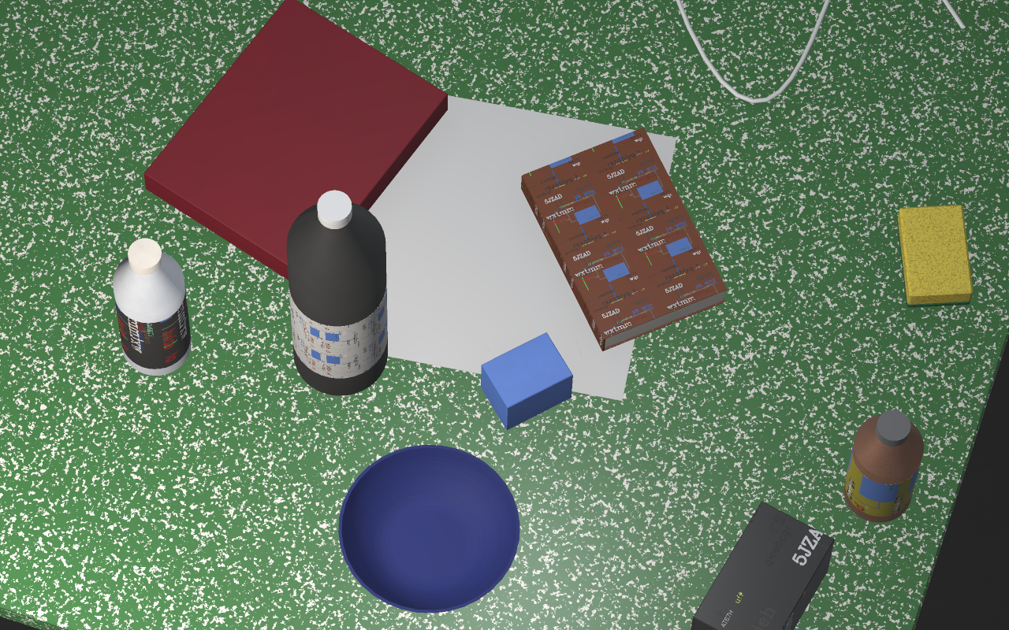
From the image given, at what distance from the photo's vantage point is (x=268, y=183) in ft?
13.708

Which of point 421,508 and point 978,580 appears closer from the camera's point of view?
point 421,508

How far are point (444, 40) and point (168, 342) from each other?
0.437 meters

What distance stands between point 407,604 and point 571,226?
1.337 ft

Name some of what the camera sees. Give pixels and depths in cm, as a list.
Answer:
- book [623, 239]: 416.8 cm
- box [294, 132]: 420.1 cm

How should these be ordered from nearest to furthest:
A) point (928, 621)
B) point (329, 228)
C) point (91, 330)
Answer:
point (329, 228)
point (91, 330)
point (928, 621)

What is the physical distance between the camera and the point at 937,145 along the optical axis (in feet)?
13.930

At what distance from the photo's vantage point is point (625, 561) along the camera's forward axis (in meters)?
4.063

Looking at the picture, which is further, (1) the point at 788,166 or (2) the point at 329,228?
(1) the point at 788,166

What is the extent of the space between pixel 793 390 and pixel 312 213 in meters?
0.520

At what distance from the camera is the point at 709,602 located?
155.98 inches

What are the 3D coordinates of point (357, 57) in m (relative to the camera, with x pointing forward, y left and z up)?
(4.235, 0.140, 0.245)

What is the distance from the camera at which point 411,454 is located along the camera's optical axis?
4.062m

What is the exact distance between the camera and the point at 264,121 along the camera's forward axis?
420.5 centimetres

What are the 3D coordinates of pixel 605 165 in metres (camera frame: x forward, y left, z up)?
(4.199, -0.095, 0.141)

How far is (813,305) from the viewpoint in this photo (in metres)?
4.174

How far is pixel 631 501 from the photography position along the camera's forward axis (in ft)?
13.411

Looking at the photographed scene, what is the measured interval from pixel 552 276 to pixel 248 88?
341 mm
